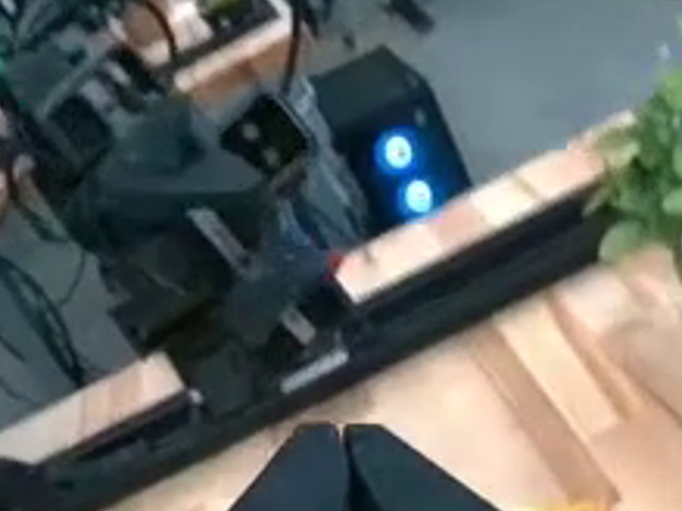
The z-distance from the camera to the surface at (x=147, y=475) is 0.688 meters.
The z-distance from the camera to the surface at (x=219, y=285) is 0.494 meters.
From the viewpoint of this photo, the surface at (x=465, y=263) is 0.738 meters away.
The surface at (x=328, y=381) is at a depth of 0.687 meters.
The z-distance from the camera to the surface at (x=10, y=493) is 0.672 meters.
